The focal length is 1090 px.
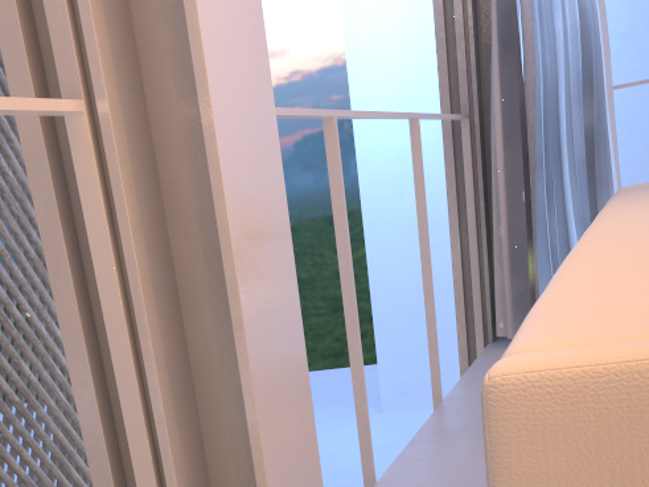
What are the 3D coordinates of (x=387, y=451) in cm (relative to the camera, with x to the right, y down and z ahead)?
(47, 140, 784)

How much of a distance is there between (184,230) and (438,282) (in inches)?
322

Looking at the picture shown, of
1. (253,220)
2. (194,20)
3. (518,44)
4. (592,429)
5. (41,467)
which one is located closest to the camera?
(592,429)

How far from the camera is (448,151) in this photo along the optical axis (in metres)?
2.69

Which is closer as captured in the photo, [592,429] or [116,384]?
[592,429]

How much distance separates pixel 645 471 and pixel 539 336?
6cm

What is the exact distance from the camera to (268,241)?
0.94 metres

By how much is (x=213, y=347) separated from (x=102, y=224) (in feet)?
0.46

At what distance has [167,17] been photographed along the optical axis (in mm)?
935

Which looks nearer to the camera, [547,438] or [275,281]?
[547,438]

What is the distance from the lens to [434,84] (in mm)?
8962

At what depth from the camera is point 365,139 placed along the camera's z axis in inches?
359

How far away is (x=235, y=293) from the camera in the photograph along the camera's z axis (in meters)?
0.86

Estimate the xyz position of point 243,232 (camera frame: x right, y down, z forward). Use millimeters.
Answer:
(-61, -8, 889)

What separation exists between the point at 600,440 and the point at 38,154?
67cm

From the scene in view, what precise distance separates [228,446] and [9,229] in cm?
355

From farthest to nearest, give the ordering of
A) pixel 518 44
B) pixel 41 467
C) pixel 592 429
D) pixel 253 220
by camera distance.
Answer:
1. pixel 41 467
2. pixel 518 44
3. pixel 253 220
4. pixel 592 429

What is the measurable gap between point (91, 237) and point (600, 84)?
1884mm

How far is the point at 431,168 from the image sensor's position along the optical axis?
901 cm

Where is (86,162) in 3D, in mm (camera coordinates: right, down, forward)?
(-179, -59, 883)

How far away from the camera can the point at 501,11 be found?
8.31 feet

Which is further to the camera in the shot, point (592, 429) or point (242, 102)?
point (242, 102)

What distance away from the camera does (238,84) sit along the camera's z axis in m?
0.92
